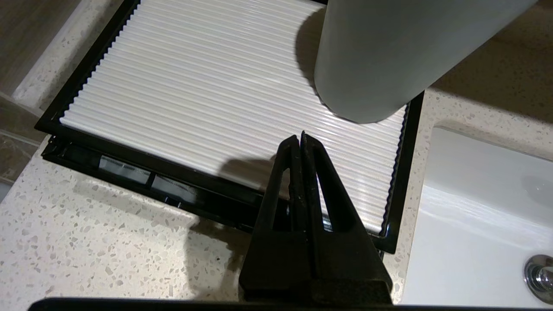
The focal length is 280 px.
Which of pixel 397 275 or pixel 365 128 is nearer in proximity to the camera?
pixel 365 128

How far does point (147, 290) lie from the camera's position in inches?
7.91

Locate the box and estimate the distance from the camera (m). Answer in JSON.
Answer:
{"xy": [225, 86], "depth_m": 0.175}

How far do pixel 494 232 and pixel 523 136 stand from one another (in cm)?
17.2

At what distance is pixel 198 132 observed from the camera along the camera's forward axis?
164 millimetres

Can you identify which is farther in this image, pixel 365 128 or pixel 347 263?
pixel 365 128

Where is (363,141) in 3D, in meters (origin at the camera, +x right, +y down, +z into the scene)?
(0.052, -0.010, 0.166)

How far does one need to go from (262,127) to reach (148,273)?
0.139 m

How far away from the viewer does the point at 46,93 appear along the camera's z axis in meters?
0.205

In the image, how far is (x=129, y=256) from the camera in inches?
8.18

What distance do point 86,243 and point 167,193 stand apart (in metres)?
0.097

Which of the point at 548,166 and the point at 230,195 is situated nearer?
the point at 230,195

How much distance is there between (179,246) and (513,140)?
0.302 meters

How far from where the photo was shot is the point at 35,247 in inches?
8.19

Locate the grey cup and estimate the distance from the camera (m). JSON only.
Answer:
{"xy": [389, 56], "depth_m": 0.111}

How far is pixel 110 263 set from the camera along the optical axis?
206 millimetres

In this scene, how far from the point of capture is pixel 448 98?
260 millimetres

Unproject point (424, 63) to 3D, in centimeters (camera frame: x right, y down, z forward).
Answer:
(5.9, -3.7, 10.9)

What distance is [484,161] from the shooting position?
0.283 meters
